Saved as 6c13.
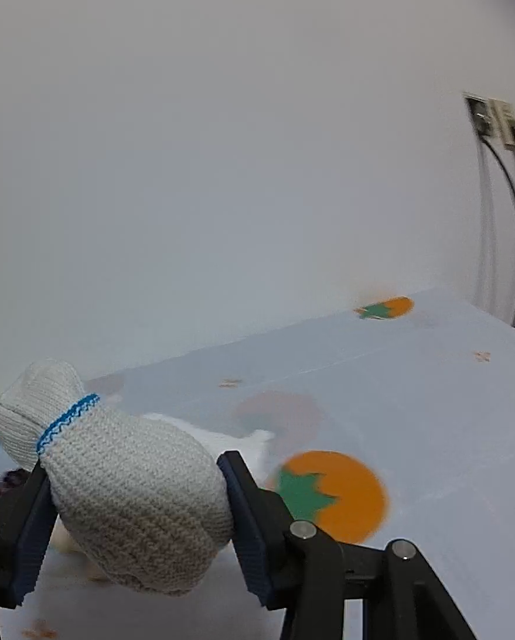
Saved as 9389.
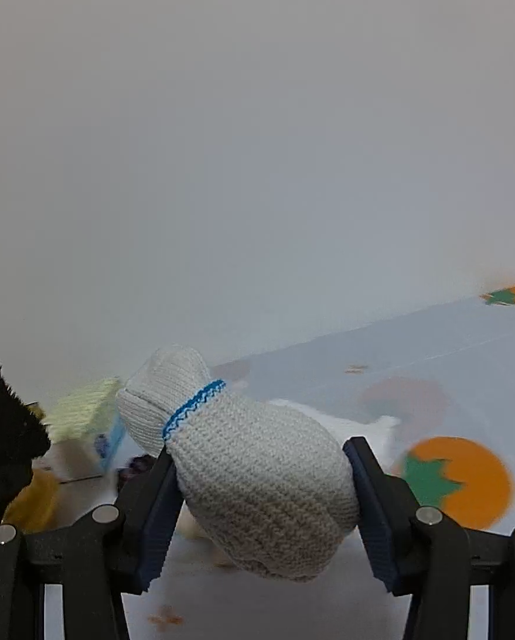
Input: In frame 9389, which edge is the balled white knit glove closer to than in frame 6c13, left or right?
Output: right
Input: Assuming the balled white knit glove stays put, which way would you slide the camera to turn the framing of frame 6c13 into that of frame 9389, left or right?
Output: left
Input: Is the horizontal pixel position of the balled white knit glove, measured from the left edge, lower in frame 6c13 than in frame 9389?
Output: yes
